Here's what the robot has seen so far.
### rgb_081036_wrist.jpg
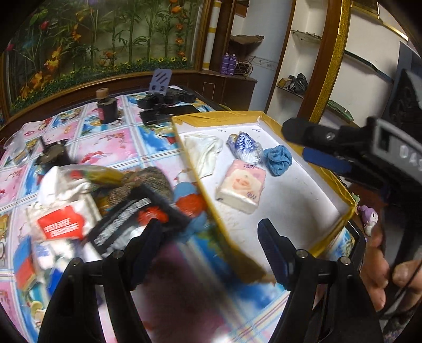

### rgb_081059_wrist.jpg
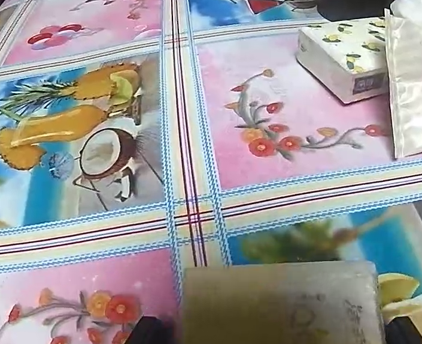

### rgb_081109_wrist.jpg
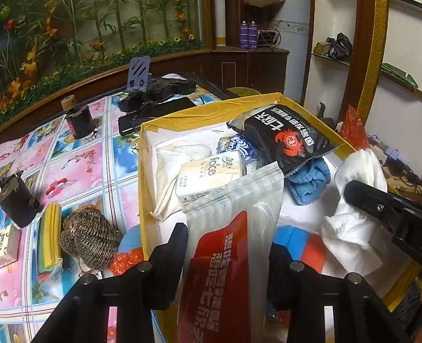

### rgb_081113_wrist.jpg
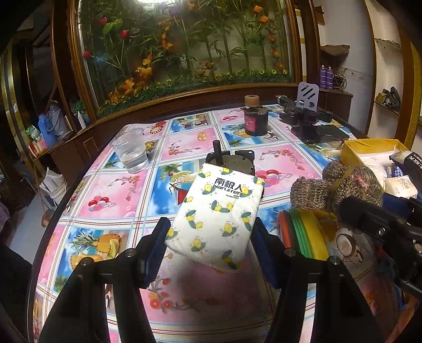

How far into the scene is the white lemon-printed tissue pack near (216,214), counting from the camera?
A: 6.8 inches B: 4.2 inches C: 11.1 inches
B: 4.2 inches
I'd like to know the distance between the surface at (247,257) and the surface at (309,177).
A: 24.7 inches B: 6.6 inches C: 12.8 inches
B: 6.6 inches
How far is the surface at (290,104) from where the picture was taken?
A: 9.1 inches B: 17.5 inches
B: 17.5 inches
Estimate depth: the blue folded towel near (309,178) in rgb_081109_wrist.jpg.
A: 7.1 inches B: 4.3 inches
A: 7.1 inches
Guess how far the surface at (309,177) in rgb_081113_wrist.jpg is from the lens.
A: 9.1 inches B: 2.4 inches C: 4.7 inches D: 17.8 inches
A: 9.1 inches
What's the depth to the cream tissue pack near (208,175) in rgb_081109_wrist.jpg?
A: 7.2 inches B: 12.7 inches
A: 7.2 inches
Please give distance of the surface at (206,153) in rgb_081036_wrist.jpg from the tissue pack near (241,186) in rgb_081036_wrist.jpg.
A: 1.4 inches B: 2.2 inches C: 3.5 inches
C: 3.5 inches
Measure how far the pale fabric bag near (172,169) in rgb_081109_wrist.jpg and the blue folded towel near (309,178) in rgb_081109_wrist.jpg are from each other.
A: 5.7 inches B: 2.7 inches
A: 5.7 inches
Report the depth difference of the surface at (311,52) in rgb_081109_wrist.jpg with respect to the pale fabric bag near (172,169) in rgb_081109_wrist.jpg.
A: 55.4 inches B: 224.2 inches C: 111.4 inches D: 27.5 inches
D: 27.5 inches
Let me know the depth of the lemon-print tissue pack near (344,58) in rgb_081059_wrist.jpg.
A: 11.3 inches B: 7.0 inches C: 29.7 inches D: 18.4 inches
B: 7.0 inches
